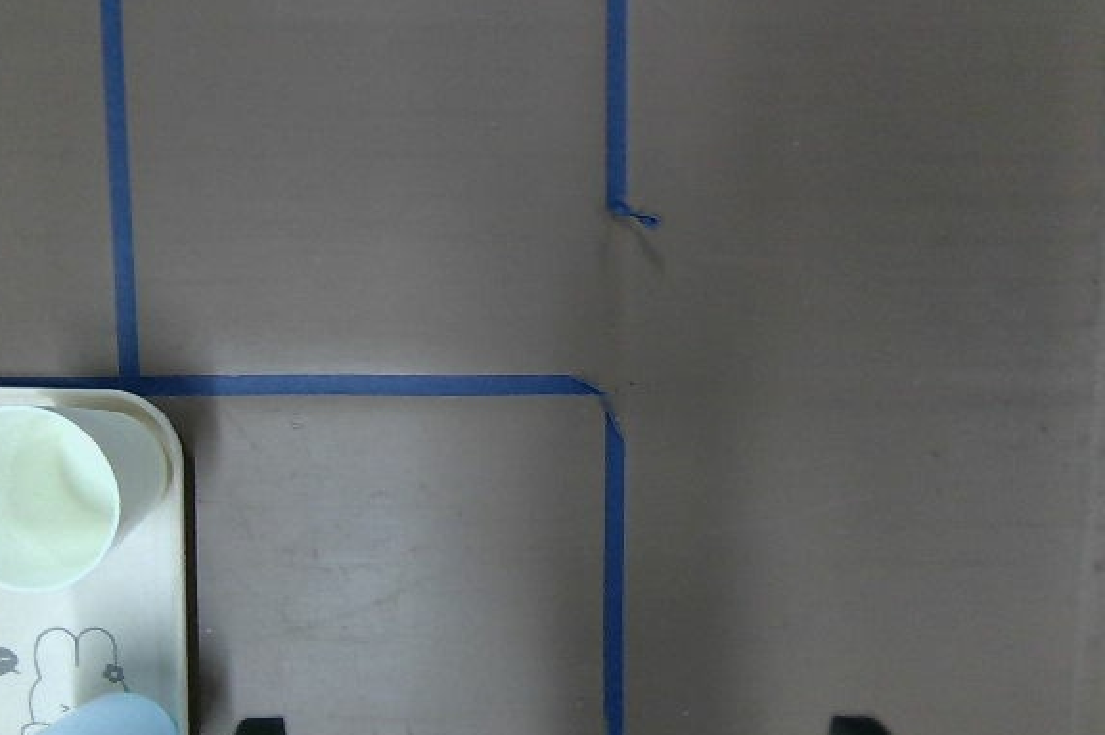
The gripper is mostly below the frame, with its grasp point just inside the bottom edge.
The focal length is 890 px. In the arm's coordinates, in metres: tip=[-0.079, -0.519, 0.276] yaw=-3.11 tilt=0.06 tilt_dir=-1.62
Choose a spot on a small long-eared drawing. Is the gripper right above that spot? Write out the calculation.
Small long-eared drawing: at (77, 665)
Going straight down, the gripper lands at: (524, 498)
Error right in the image ≈ -0.232 m
Error up in the image ≈ -0.081 m
Image right, in the arm's axes = (cos(yaw), sin(yaw)) = (cos(-3.11), sin(-3.11)) = (-1.000, -0.032)
Image up, in the arm's axes = (-sin(yaw), cos(yaw)) = (0.032, -1.000)
Move = error right × image right + error up × image up = -0.232 × (-1.000, -0.032) + (-0.081) × (0.032, -1.000) = (0.229, 0.088) m
Goal = tip + move = (-0.079, -0.519) + (0.229, 0.088) = (0.150, -0.431) m
Distance to move = √(0.229² + 0.088²) = 0.245 m
Lined up (within 0.02 m)? 0.245 ≥ 0.02, so no
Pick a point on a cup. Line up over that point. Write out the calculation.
Cup: at (39, 487)
Going straight down, the gripper lands at: (524, 498)
Error right in the image ≈ -0.241 m
Error up in the image ≈ 0.013 m
Image right, in the arm's axes = (cos(yaw), sin(yaw)) = (cos(-3.11), sin(-3.11)) = (-1.000, -0.032)
Image up, in the arm's axes = (-sin(yaw), cos(yaw)) = (0.032, -1.000)
Move = error right × image right + error up × image up = -0.241 × (-1.000, -0.032) + 0.013 × (0.032, -1.000) = (0.241, -0.005) m
Goal = tip + move = (-0.079, -0.519) + (0.241, -0.005) = (0.162, -0.524) m
Distance to move = √(0.241² + (-0.005)²) = 0.241 m
Lined up before the move (within 0.02 m)? 0.241 ≥ 0.02, so no
